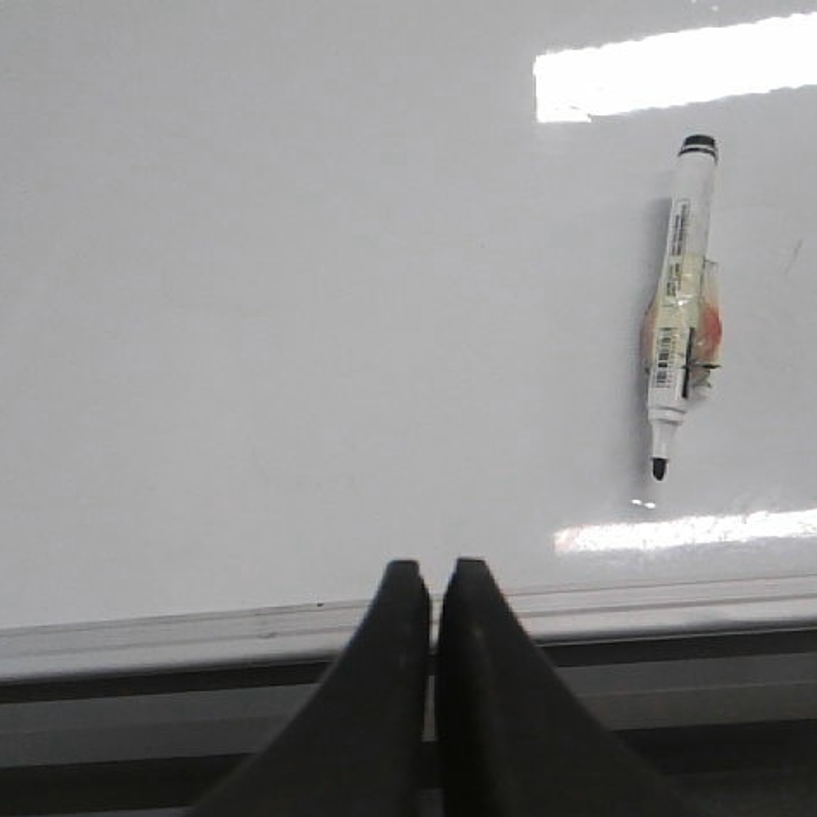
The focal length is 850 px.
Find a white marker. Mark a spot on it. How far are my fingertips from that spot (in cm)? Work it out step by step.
Where the fingertips would meet: pixel (432, 620), depth: about 11.6 cm
White marker: pixel (681, 323), depth: about 32.5 cm
Ahead = object depth - fingertip depth = 32.5 - 11.6 = 20.9 cm
Right of the fingertips: about 9.4 cm
Down from the fingertips: about -5.4 cm
Distance = sqrt(ahead^2 + right^2 + down^2) = sqrt(20.9^2 + 9.4^2 + (-5.4)^2) = 23.5 cm
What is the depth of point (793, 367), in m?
0.340
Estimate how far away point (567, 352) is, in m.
0.347
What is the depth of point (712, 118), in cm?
37.2
